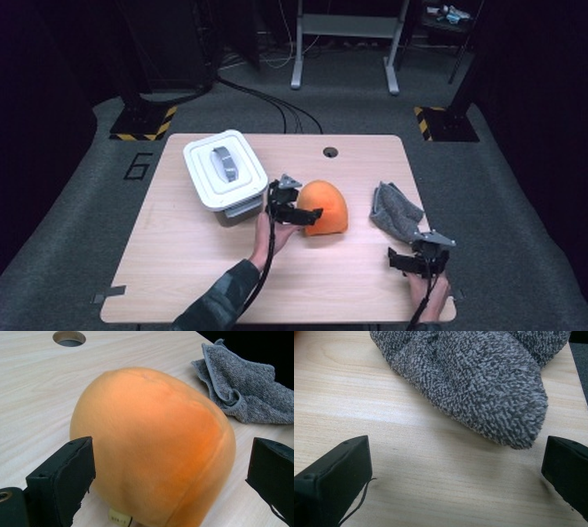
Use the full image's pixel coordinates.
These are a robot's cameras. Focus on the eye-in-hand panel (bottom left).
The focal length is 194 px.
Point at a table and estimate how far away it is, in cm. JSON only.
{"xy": [10, 397], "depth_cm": 22.2}
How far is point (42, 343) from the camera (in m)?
0.288
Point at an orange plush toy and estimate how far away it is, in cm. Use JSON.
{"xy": [153, 451], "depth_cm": 12.3}
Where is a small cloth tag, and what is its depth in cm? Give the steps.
Pixel: (119, 519)
Edges: (109, 514), (131, 523)
Size in pixels = √((131 - 109)² + (523 - 514)²) = 24 px
True size ≈ 1.7 cm
Depth = focal length · true size / size in pixels = 194 · 1.7 / 24 = 13.7 cm
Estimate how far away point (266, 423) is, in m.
0.294
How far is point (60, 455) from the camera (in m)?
0.078
